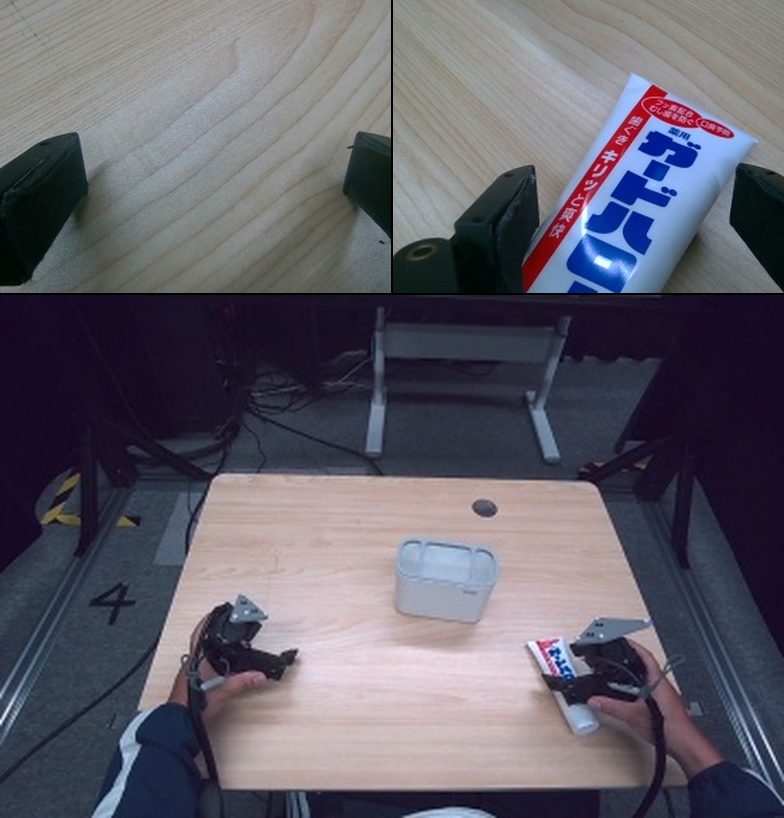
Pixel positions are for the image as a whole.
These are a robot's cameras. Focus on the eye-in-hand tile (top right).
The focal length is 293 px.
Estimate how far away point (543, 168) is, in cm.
12.6
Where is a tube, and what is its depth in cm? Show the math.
Location: (642, 201)
Edges: (568, 183), (682, 252)
Apparent size = √((682 - 568)² + (252 - 183)²) = 133 px
Physical size ≈ 4.4 cm
Distance from the camera = focal length · physical size / apparent size = 293 · 4.4 / 133 = 9.7 cm
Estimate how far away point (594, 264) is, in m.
0.083
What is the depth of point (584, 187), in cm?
9.6
